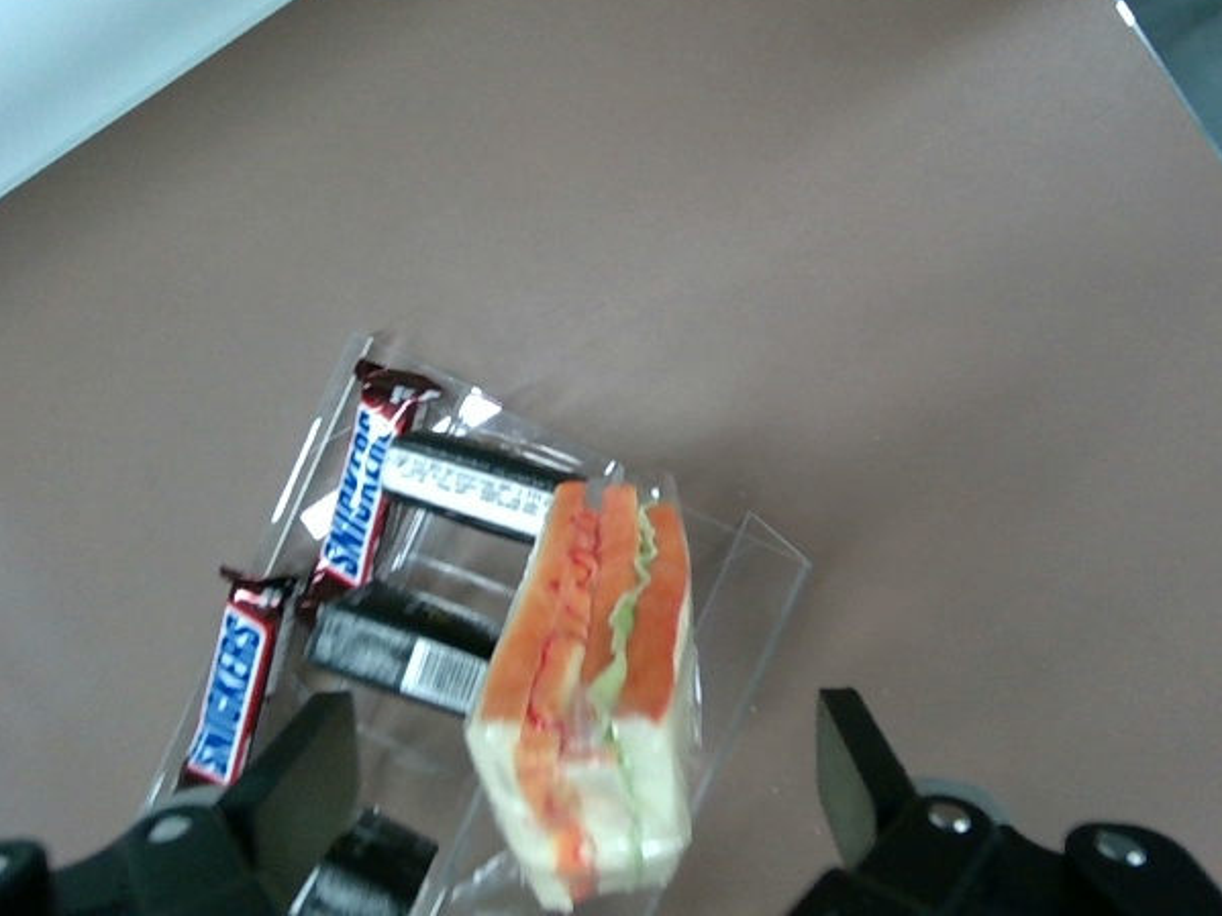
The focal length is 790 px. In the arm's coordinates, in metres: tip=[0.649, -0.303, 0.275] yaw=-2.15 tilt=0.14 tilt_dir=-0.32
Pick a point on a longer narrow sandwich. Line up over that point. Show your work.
Longer narrow sandwich: pixel (582, 717)
Where the gripper would land: (618, 621)
Error right in the image ≈ -0.008 m
Error up in the image ≈ -0.017 m
Image right, in the arm's axes = (cos(yaw), sin(yaw)) = (cos(-2.15), sin(-2.15)) = (-0.547, -0.837)
Image up, in the arm's axes = (-sin(yaw), cos(yaw)) = (0.837, -0.547)
Move = error right × image right + error up × image up = -0.008 × (-0.547, -0.837) + (-0.017) × (0.837, -0.547) = (-0.010, 0.016) m
New position = tip + move = (0.649, -0.303) + (-0.010, 0.016) = (0.639, -0.287) m
Distance to move = √((-0.010)² + 0.016²) = 0.019 m
Lined up before moving (within 0.02 m)? 0.019 < 0.02, so yes
